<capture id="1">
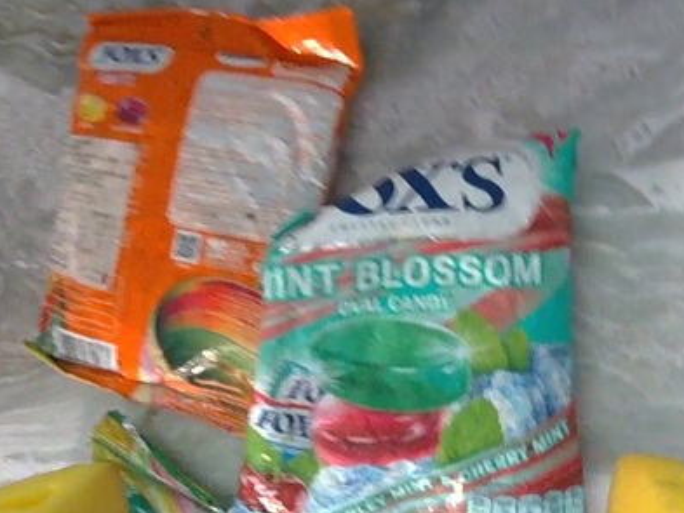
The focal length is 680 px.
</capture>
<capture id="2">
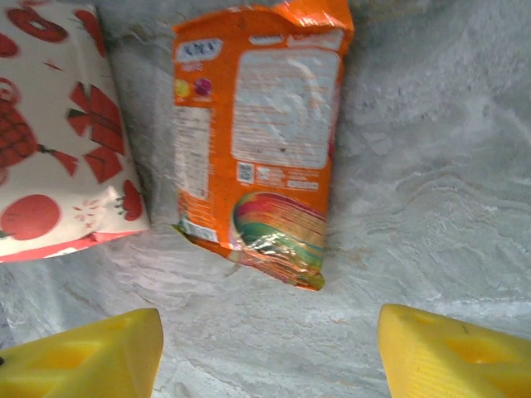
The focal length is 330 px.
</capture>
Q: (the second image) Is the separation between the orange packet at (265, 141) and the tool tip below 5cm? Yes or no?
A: No.
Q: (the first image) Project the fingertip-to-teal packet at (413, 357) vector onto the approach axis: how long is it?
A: 11.3cm.
